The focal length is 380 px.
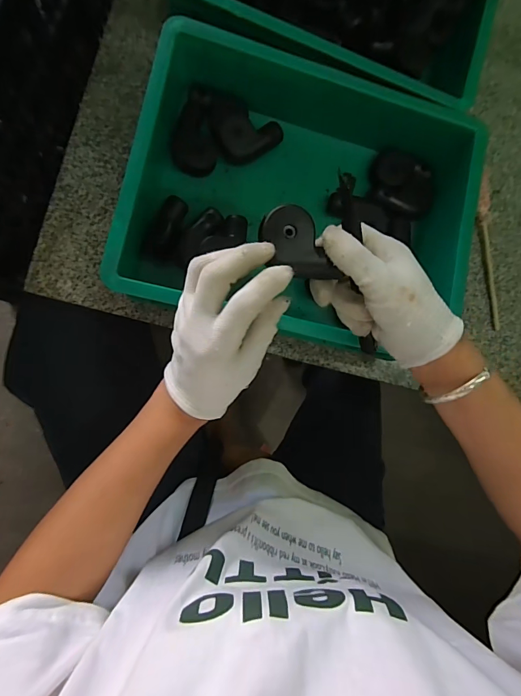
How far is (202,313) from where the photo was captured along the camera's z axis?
255mm

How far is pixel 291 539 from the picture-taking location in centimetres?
37.9

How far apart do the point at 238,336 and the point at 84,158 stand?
290 millimetres

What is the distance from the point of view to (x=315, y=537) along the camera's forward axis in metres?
0.392

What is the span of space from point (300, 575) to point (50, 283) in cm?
36.1

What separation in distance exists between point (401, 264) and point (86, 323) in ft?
1.144

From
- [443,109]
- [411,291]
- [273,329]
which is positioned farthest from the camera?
[443,109]

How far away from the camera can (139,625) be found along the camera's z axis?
27.7cm

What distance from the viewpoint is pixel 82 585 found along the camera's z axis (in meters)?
0.292

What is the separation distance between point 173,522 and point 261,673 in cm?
22.2

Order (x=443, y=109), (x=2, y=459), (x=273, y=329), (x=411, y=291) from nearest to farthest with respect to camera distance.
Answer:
(x=411, y=291) < (x=273, y=329) < (x=443, y=109) < (x=2, y=459)

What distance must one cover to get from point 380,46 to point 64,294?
1.433ft

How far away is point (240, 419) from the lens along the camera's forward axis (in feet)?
3.777

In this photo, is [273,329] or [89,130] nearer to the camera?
[273,329]

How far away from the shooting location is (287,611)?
0.252 meters

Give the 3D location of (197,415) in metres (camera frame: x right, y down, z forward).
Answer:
(-0.050, 0.053, 0.303)

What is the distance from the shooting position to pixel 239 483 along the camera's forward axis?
46.3 cm

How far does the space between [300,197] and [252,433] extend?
84.9 centimetres

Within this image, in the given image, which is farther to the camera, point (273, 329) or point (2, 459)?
point (2, 459)

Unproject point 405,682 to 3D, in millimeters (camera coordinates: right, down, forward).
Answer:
(82, 189, 223)

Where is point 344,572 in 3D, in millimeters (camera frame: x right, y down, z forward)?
(80, 212, 370)

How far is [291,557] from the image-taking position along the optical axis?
362mm

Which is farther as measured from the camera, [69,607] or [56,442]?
[56,442]
